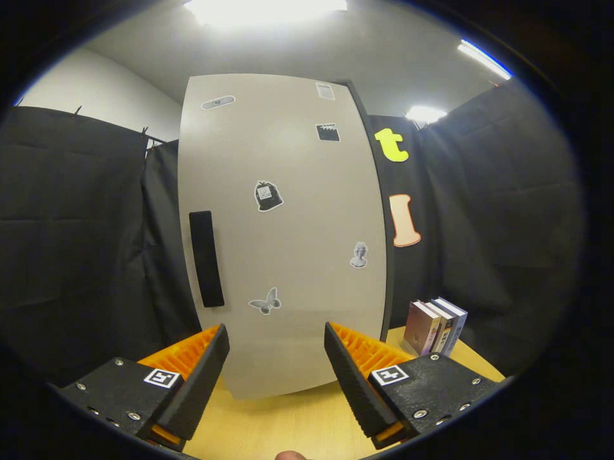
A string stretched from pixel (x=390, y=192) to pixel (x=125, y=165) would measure one thousand four hundred forty-two millimetres.
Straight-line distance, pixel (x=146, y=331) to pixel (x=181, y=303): two hundred seventy-nine millimetres.
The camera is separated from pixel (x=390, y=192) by one thousand seventeen millimetres.
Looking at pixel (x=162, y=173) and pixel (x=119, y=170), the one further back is pixel (x=162, y=173).
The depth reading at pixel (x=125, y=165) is seven hundred sixty-nine millimetres.
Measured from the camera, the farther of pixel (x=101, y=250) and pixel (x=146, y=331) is pixel (x=146, y=331).
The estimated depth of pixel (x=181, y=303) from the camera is eight hundred fifteen millimetres.
